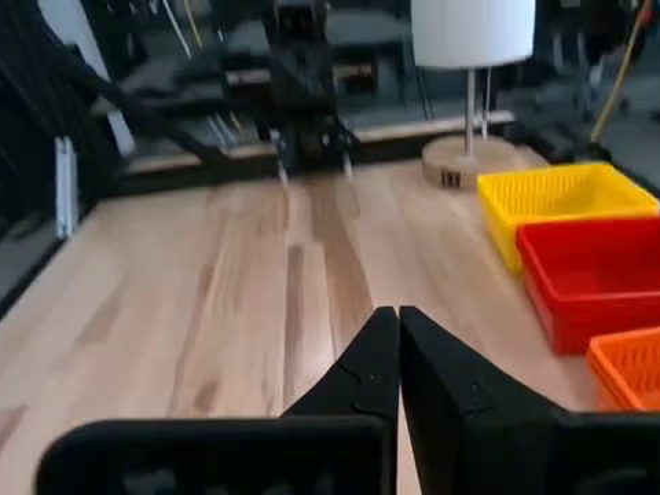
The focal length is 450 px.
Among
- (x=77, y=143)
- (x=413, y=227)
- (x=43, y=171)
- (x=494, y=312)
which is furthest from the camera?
(x=43, y=171)

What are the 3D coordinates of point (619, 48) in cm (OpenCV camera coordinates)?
(192.6, -132.4, 285.2)

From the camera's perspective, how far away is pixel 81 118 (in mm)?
691

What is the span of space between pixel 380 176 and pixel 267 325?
34.9 cm

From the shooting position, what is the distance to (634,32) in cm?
205.3

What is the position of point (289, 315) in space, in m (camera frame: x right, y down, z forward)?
(-0.040, 0.068, 0.454)

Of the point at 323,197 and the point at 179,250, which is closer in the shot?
the point at 179,250

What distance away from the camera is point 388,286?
47.2 centimetres

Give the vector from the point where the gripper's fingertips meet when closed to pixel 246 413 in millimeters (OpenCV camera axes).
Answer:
(-83, 113, 253)

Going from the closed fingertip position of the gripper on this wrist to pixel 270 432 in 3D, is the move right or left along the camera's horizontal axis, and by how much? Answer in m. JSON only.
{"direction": "left", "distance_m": 0.022}

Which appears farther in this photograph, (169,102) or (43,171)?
(169,102)

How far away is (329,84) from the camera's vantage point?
52.4cm

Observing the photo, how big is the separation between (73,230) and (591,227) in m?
0.673

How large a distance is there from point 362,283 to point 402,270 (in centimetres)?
4.9

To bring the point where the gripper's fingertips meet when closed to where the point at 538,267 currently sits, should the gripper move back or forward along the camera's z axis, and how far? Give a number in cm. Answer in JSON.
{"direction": "forward", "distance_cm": 25.3}

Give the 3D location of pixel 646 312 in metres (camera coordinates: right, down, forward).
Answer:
(0.242, 0.050, 0.325)

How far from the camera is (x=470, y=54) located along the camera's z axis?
20.86 inches

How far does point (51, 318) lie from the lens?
1.634 ft

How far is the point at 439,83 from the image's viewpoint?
10.905ft

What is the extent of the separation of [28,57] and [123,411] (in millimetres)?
523

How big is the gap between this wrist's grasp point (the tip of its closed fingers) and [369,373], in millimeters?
39

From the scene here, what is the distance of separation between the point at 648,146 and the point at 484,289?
2.887 meters

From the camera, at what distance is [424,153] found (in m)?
0.685

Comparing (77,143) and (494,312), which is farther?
(77,143)

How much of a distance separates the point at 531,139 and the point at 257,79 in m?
0.473

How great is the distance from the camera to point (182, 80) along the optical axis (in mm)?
1091

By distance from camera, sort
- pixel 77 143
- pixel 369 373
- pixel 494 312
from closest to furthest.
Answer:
pixel 369 373 < pixel 494 312 < pixel 77 143
